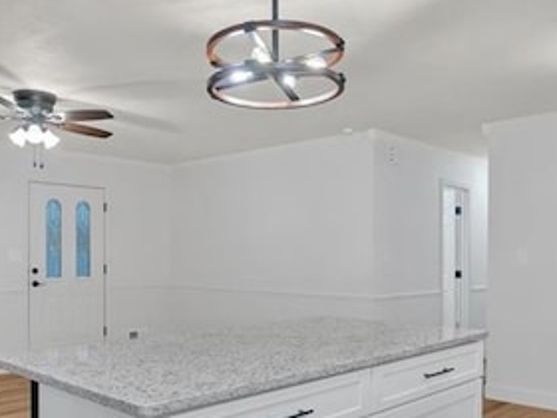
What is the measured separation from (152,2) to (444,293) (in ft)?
15.8

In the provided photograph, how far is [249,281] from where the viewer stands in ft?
21.7

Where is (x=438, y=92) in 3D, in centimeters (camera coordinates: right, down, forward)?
(112, -79, 438)

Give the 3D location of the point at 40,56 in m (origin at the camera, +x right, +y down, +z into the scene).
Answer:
(-1.35, -0.85, 3.56)

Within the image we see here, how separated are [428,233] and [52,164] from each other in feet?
13.3

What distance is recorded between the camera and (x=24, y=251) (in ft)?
20.8

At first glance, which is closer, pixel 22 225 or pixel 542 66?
pixel 542 66

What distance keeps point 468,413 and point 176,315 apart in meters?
5.28

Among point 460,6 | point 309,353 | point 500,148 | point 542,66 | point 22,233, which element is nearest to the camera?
point 309,353

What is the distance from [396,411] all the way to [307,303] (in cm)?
382

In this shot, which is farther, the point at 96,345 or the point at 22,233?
the point at 22,233

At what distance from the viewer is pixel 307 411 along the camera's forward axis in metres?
1.85

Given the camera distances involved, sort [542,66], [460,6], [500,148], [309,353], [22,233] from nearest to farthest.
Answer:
[309,353], [460,6], [542,66], [500,148], [22,233]

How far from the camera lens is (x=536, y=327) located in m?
4.89

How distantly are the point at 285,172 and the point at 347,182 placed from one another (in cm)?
81

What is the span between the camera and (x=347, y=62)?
3.70 m

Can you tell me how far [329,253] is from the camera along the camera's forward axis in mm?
5877

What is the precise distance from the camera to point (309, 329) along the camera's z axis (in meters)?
2.76

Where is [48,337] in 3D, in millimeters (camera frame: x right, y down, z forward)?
(-2490, 1401, 6478)

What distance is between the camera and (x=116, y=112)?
16.2ft

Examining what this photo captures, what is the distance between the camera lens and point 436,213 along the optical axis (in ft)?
20.9

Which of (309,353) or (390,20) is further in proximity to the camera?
(390,20)

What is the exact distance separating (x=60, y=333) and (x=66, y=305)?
31 cm
